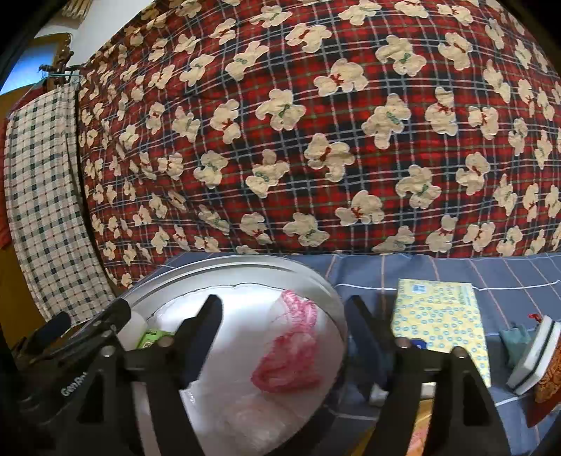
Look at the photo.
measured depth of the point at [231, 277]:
31 centimeters
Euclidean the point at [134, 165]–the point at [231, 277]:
41 centimeters
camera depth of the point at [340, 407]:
14 centimeters
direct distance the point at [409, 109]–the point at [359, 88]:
8 centimeters
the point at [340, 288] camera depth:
29 centimeters
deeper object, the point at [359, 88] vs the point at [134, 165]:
The point at [134, 165]
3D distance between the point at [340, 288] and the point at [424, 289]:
13 centimeters
